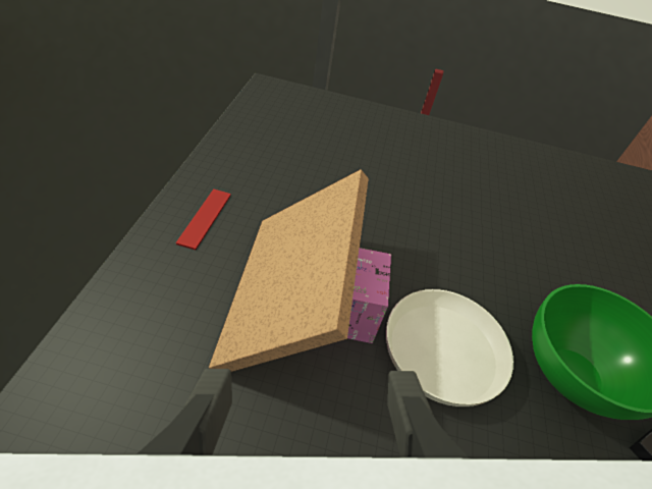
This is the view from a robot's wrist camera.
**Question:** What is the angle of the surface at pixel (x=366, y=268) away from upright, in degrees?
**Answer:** Approximately 90 degrees

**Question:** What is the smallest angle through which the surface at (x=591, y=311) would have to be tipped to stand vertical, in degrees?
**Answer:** Approximately 24 degrees

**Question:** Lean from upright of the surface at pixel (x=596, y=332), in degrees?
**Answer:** Approximately 41 degrees

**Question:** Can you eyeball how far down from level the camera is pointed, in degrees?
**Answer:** Approximately 47 degrees

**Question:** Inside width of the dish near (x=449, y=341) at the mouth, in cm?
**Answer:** Approximately 11.3cm

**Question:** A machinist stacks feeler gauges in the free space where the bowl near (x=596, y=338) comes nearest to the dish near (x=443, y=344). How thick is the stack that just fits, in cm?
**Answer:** Approximately 1.8cm

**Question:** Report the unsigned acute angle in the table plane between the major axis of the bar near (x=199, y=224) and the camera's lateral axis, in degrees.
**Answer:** Approximately 76 degrees

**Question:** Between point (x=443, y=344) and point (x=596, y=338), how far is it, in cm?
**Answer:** Approximately 15.3cm

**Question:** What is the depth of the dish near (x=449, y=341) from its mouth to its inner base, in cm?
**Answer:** Approximately 1.7cm

